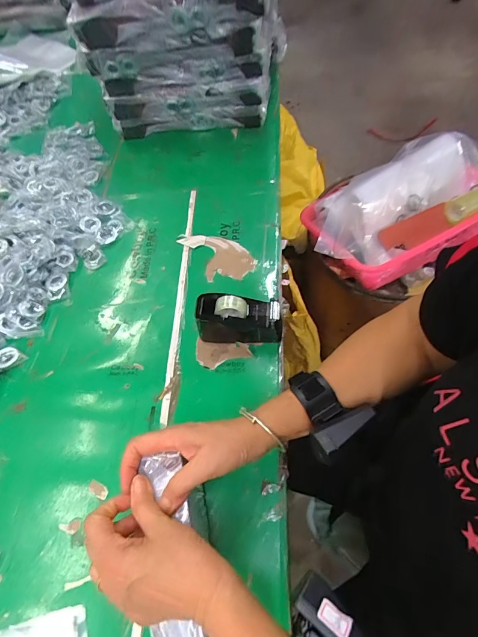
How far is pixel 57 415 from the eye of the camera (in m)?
0.484

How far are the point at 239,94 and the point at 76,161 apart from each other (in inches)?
13.17

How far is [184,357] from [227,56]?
0.496 meters

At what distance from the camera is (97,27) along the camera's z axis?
0.535 meters

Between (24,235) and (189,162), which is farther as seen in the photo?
(189,162)

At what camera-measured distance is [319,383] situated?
372 mm

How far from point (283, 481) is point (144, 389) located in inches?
8.38

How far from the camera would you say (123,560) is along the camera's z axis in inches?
11.24

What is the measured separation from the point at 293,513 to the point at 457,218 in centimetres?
78.9

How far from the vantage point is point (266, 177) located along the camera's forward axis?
64.8cm

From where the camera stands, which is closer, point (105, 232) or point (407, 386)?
point (407, 386)

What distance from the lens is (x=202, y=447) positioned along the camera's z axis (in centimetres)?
35.1

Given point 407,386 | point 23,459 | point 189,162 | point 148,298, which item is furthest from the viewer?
point 189,162

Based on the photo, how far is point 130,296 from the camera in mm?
564

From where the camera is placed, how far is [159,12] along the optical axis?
0.528 m

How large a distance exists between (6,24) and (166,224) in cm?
86.4

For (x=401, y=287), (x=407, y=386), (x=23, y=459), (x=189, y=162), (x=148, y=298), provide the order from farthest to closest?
(x=401, y=287) → (x=189, y=162) → (x=148, y=298) → (x=23, y=459) → (x=407, y=386)

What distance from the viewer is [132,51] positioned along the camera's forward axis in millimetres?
575

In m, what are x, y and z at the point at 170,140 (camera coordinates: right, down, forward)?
(-0.137, -0.353, 0.709)

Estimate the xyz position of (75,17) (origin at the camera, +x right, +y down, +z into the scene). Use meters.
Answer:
(-0.242, -0.446, 0.529)

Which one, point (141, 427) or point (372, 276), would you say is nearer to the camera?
point (141, 427)

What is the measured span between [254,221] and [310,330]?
276mm

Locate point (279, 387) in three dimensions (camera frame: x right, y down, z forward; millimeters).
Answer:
(54, 93, 482)
